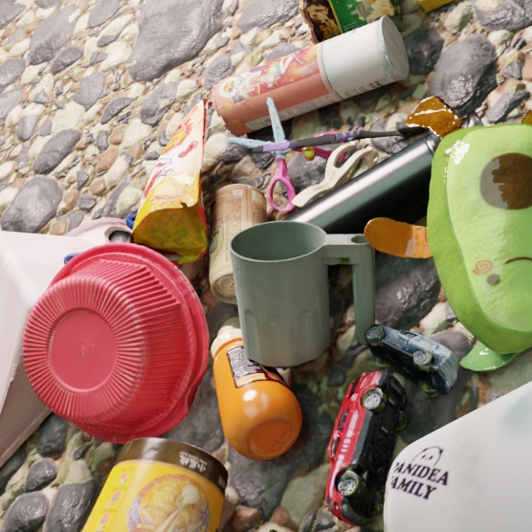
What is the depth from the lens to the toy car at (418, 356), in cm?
72.8
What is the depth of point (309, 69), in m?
0.94
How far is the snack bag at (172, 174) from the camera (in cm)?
93.5
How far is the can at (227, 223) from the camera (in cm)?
88.5
